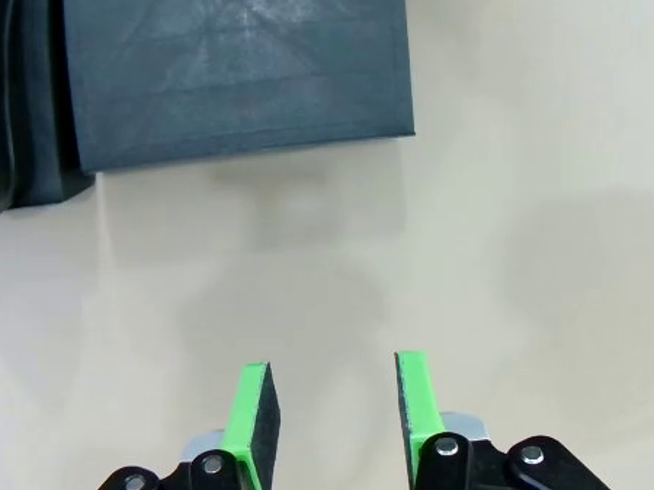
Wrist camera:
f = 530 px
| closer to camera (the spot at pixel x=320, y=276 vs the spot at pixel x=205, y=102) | The spot at pixel x=205, y=102. |
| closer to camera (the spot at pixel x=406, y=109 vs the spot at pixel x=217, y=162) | The spot at pixel x=406, y=109. |
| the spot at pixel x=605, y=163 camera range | 40.7 centimetres. |
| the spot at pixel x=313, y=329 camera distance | 38.5 centimetres. |
